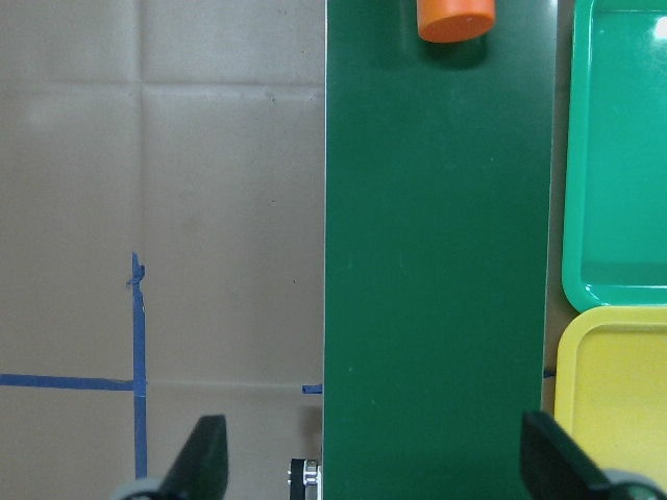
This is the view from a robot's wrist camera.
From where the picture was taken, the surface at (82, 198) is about 0.397 m away.
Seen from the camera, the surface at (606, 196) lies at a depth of 0.384 m.
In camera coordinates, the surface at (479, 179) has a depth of 0.317 m.
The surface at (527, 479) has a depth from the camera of 0.142 m.
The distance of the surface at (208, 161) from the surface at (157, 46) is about 0.101 m.
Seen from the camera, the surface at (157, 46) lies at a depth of 0.387 m.
